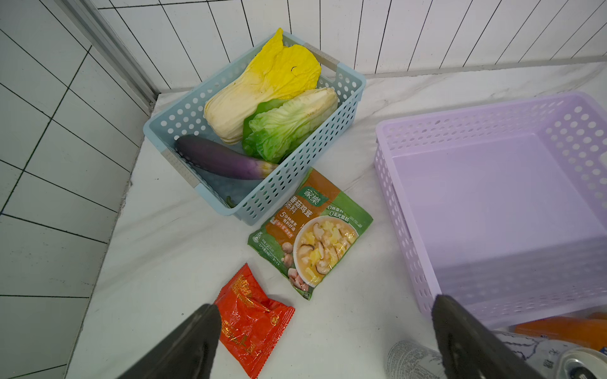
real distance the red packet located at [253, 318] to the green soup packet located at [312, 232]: 12.7 centimeters
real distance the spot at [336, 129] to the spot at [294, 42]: 17.2 centimeters
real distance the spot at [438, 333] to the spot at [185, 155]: 37.2 centimeters
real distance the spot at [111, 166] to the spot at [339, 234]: 41.6 centimeters
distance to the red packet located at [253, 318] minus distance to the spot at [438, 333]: 18.0 centimeters
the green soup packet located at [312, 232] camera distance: 31.6 centimeters
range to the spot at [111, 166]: 37.9 centimeters
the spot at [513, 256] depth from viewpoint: 30.6 centimeters
